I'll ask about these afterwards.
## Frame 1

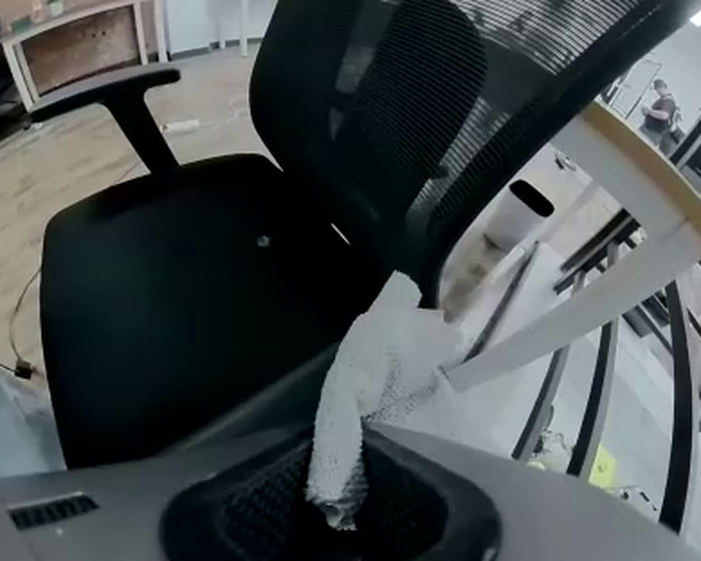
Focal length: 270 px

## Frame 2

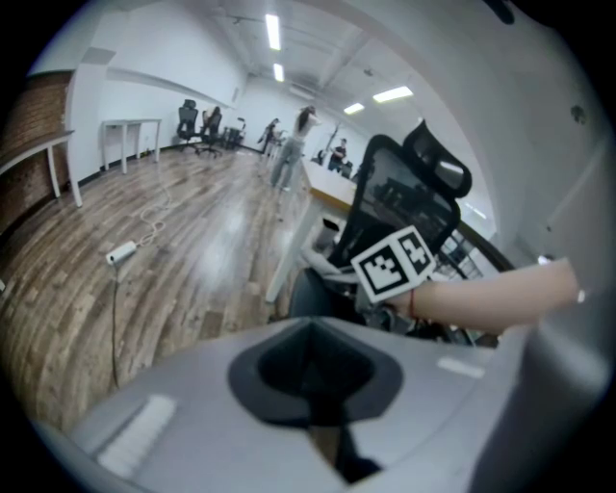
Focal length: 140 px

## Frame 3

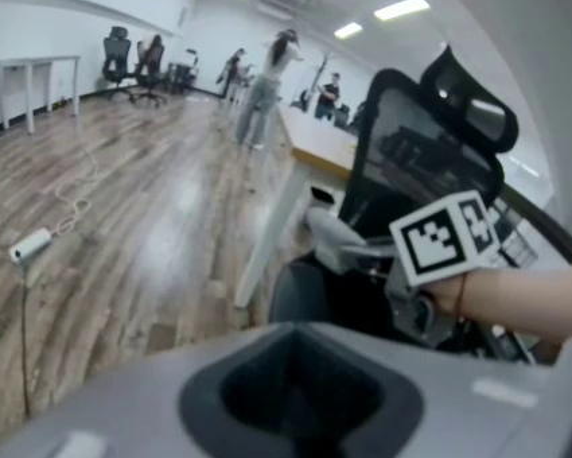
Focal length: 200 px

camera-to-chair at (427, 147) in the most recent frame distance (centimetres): 39.5
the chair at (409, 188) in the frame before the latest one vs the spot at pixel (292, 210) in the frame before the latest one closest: chair at (409, 188) in the frame before the latest one
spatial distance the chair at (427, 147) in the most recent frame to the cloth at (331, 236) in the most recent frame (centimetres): 33.7
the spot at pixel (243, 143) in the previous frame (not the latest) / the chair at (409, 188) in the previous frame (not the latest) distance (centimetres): 601.6
